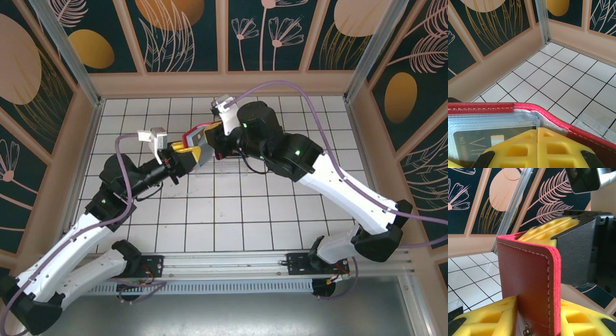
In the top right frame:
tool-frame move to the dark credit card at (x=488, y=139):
Left by 3.3cm, down by 0.3cm and back by 0.0cm.
